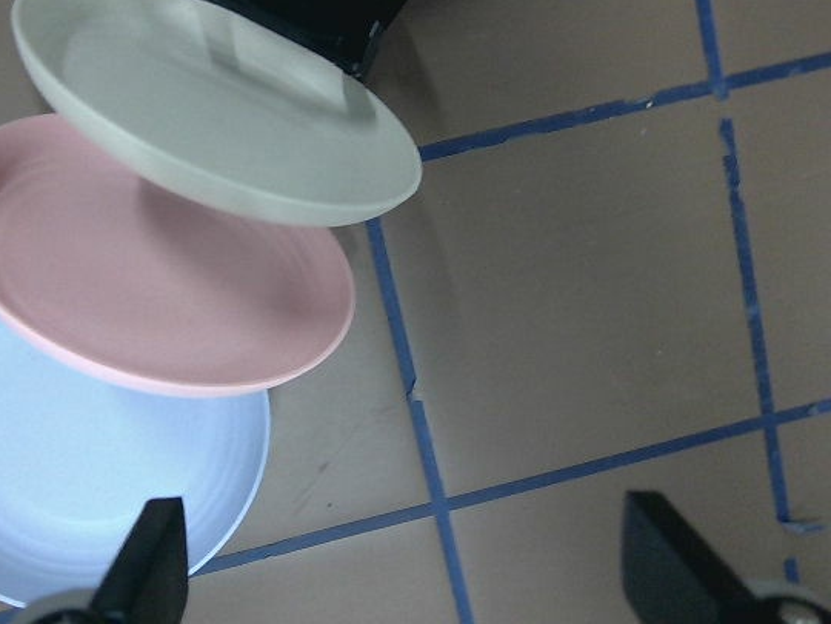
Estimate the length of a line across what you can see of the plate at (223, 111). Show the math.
Real size ≈ 18.5 cm
Edge pixels: (14, 7), (401, 201)
Size in the image = √((401 − 14)² + (201 − 7)²) = 433 px
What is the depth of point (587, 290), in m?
0.477
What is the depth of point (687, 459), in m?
0.503
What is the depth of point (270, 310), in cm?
35.9
